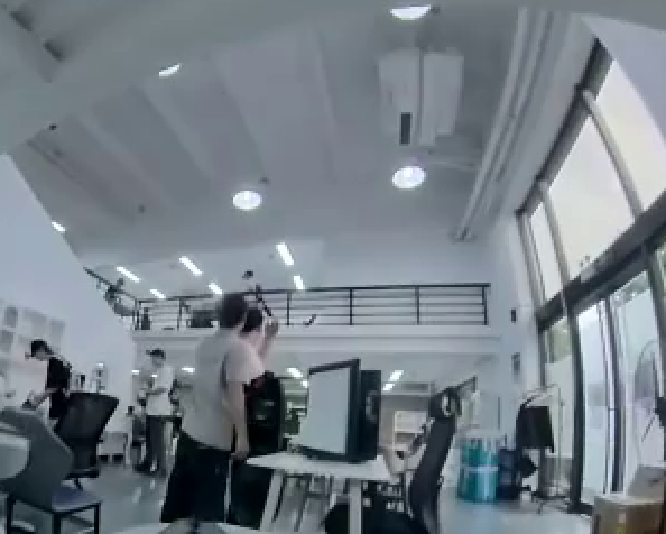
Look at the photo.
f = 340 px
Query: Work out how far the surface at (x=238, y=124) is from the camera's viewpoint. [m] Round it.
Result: 5.45 meters.
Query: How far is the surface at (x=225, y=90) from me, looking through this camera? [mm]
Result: 4897 millimeters.
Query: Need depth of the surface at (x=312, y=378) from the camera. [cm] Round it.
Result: 169 centimeters.
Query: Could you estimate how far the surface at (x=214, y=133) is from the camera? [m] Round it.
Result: 5.53 meters.
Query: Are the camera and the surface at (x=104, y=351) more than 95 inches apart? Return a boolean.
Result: True
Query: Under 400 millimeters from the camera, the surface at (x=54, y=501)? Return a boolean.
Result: False
